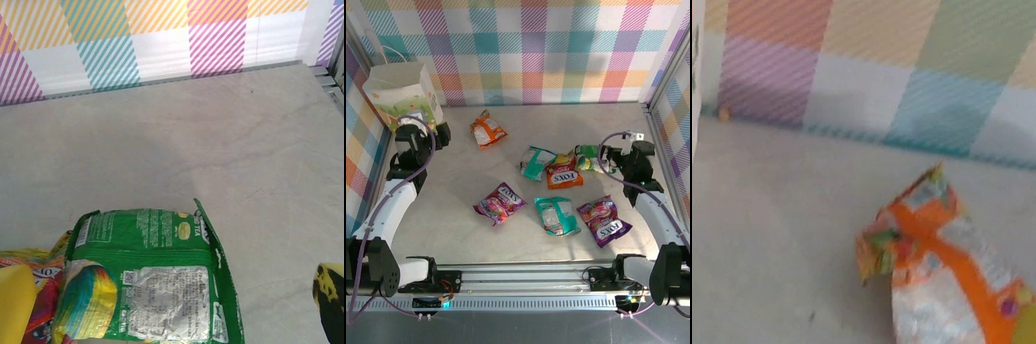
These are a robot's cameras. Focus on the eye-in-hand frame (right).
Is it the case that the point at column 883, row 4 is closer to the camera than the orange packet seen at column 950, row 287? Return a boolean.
False
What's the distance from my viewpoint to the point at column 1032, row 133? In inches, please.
Looks like 22 in.
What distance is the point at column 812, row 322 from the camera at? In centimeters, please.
About 38 cm from the camera.
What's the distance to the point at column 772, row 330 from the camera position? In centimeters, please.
36 cm or so.
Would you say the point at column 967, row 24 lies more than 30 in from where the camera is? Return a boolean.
False
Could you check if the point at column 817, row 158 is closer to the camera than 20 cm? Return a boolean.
False
